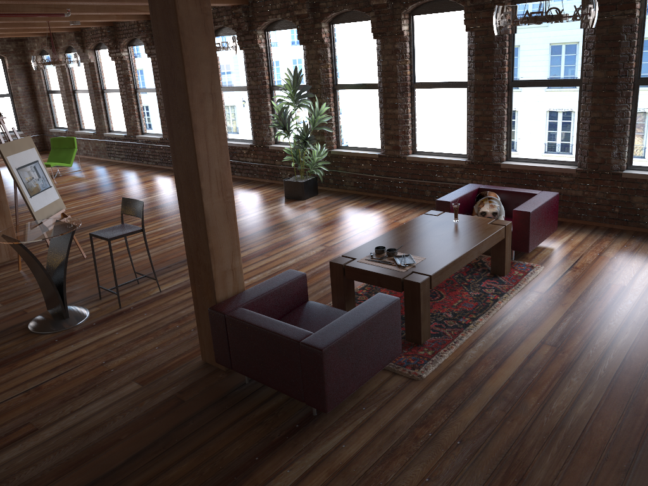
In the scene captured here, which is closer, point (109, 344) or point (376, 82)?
point (109, 344)

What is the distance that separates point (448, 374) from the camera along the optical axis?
4.03 meters

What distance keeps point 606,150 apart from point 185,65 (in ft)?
16.9

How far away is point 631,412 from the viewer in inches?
137

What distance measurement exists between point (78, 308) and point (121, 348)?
0.99 meters

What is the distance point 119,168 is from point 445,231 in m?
9.76

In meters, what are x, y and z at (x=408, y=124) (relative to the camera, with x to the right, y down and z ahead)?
(1.25, -1.37, 8.32)

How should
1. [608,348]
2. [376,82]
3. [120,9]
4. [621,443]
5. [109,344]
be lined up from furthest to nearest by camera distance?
[120,9] > [376,82] > [109,344] > [608,348] > [621,443]

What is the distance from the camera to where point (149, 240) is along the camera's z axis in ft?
24.8

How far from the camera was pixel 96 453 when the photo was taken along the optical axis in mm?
3483

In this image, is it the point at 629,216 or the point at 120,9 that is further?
the point at 120,9

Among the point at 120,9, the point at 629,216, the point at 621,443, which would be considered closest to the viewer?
the point at 621,443

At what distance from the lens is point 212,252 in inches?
158

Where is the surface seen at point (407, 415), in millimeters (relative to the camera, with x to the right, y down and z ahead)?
(542, 1282, 3623)

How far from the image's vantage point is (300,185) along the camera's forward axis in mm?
8939

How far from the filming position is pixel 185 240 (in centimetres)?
415

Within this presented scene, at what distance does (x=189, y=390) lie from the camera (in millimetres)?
4075

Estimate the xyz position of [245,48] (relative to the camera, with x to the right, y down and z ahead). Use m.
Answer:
(-1.40, -3.00, 9.97)

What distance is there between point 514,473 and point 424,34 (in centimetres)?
625

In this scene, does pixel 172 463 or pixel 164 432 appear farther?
pixel 164 432

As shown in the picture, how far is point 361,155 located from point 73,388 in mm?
5794

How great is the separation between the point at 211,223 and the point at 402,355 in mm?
1757

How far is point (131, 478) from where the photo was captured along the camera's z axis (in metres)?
3.25
